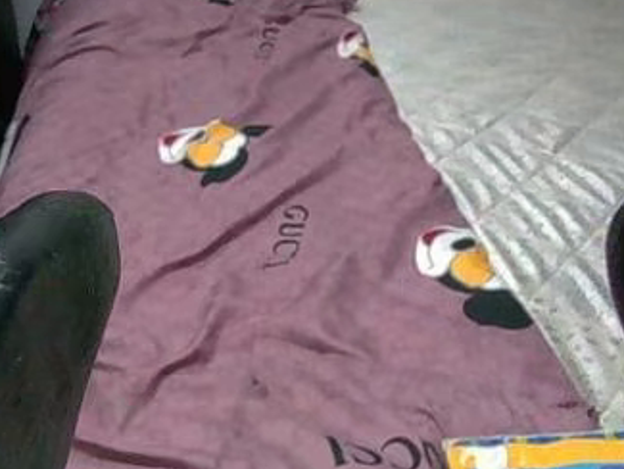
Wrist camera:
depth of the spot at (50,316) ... 7.9 centimeters
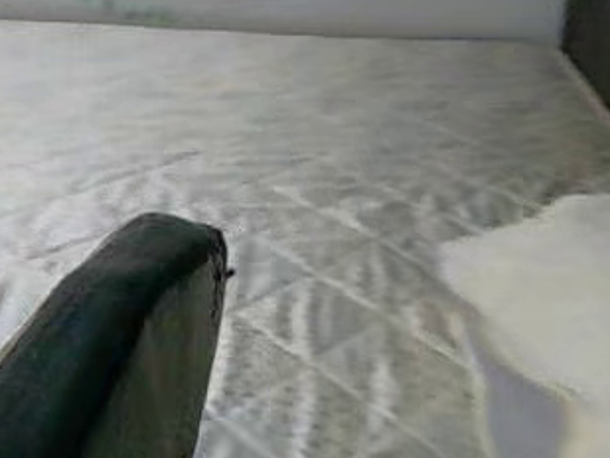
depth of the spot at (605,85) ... 112.3 centimeters
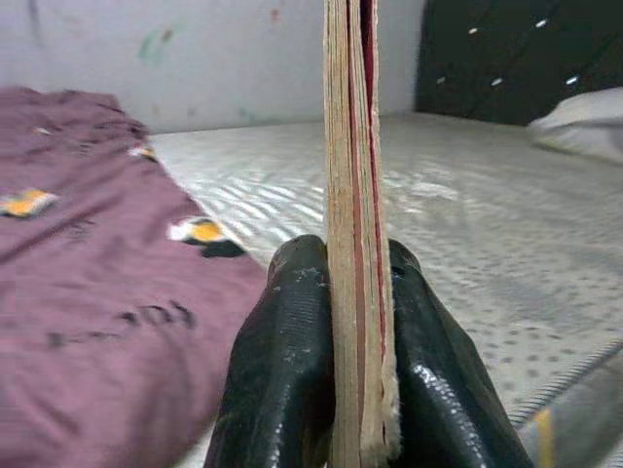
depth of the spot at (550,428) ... 26.3 centimeters
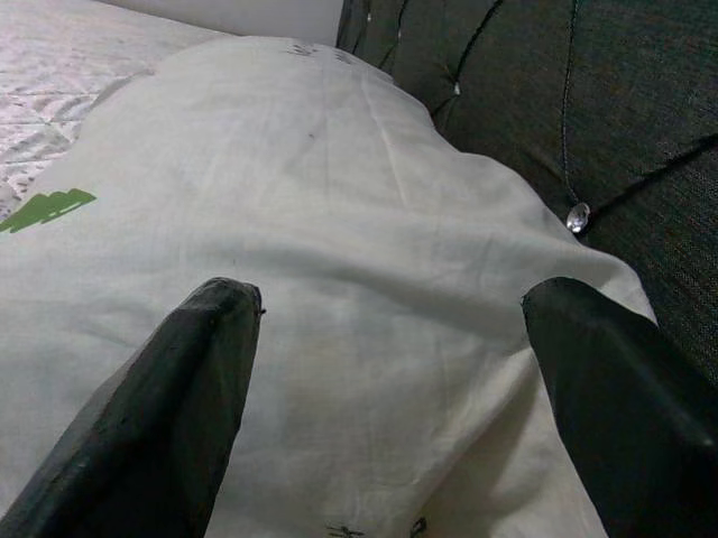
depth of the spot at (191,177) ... 21.6 centimeters
